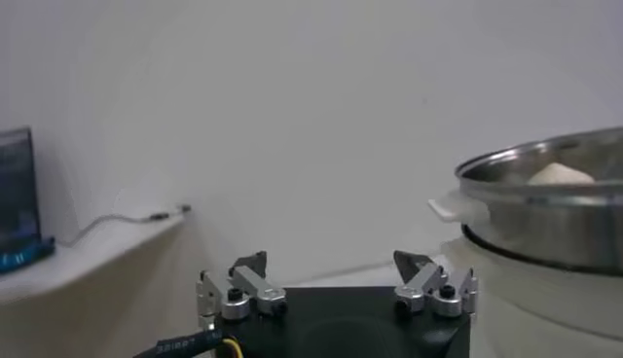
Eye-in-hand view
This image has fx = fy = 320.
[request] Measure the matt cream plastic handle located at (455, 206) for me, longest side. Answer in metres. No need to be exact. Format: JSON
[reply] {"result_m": 0.06}
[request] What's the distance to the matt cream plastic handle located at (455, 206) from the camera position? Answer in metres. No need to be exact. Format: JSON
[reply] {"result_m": 0.33}
